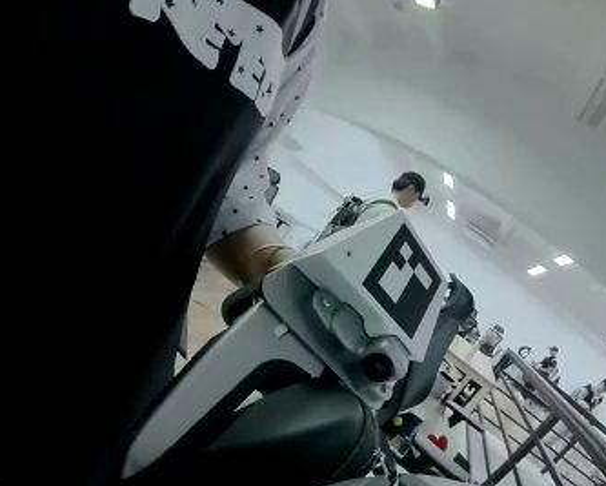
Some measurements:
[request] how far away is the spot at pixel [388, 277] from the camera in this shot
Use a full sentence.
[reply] Along the camera's viewing axis, the spot at pixel [388, 277] is 0.15 m out.
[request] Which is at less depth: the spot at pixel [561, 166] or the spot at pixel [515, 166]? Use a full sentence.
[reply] Between the spot at pixel [515, 166] and the spot at pixel [561, 166], the nearer to the camera turns out to be the spot at pixel [561, 166].
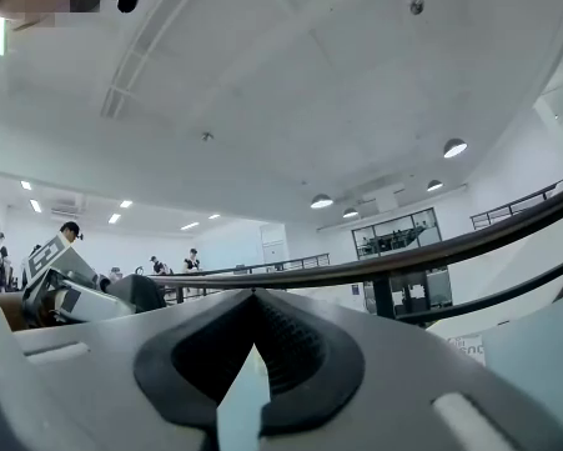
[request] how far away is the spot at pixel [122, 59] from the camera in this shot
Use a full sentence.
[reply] Along the camera's viewing axis, the spot at pixel [122, 59] is 1.22 m out.
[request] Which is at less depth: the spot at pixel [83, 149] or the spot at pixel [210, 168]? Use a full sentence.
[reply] Between the spot at pixel [210, 168] and the spot at pixel [83, 149], the nearer to the camera turns out to be the spot at pixel [83, 149].
